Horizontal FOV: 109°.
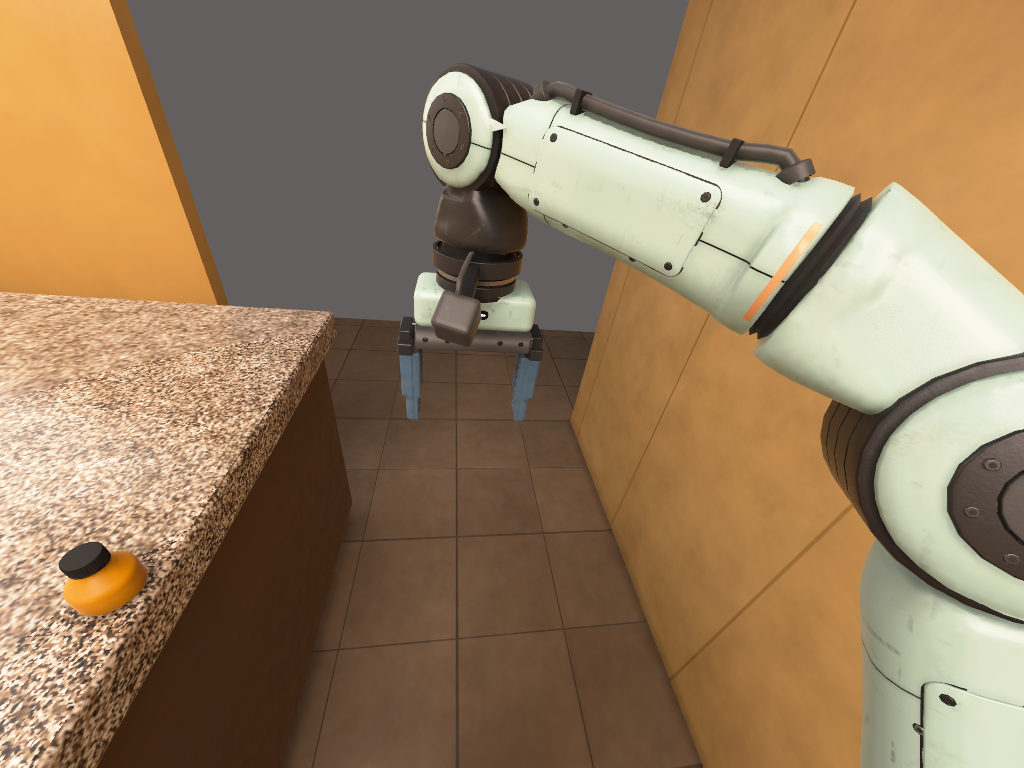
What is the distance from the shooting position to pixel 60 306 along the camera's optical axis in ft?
2.896

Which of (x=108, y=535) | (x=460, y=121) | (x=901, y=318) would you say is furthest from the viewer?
(x=108, y=535)

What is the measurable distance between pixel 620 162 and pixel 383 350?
255.9 cm

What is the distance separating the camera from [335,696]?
102.8cm

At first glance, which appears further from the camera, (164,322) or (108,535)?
(164,322)

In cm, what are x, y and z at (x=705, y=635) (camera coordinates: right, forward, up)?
(53.7, 100.9, -69.7)

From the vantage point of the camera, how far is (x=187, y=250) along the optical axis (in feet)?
3.703

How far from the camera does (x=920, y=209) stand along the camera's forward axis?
13.1 centimetres

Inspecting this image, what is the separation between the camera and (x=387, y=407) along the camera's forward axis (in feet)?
6.761

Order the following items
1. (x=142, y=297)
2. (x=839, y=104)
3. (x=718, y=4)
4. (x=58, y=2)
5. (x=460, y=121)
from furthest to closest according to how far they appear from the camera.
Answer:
(x=142, y=297) → (x=718, y=4) → (x=58, y=2) → (x=839, y=104) → (x=460, y=121)

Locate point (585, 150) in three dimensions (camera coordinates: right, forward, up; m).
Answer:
(0.037, 0.183, 0.117)

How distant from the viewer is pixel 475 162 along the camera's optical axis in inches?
8.51

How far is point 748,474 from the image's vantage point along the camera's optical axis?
882mm

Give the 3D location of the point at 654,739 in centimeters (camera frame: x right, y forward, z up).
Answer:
(40.6, 103.7, -101.3)

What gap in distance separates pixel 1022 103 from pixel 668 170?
71.8 cm

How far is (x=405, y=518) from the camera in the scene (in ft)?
4.948

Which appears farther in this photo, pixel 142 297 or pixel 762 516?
pixel 142 297

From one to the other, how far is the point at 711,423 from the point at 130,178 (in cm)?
174.8

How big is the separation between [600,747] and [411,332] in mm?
1306

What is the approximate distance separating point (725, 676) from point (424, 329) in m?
1.196

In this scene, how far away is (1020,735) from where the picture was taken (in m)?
0.128

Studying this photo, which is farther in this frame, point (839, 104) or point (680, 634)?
point (680, 634)

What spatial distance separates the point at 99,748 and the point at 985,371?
709 mm
